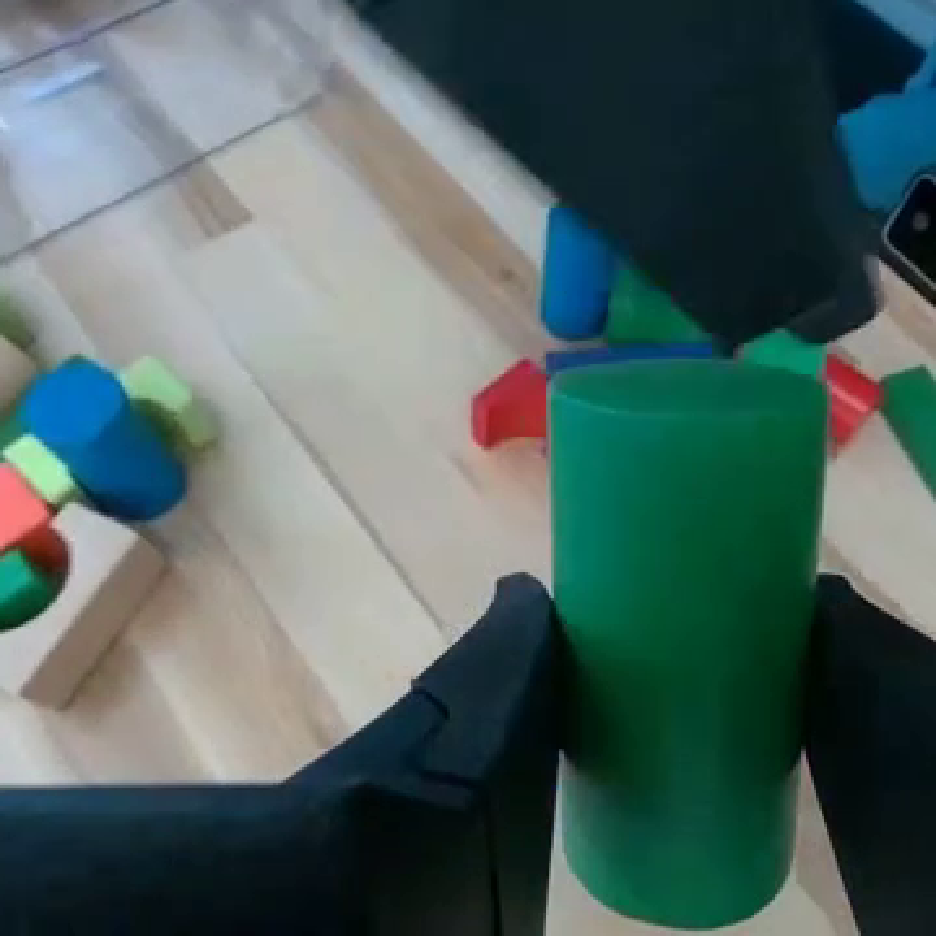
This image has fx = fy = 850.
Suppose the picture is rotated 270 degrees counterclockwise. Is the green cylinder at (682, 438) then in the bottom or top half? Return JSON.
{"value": "bottom"}
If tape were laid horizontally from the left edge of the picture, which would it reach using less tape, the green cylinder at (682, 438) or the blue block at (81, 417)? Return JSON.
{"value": "the blue block"}
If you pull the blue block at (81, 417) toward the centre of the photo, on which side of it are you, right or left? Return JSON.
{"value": "right"}
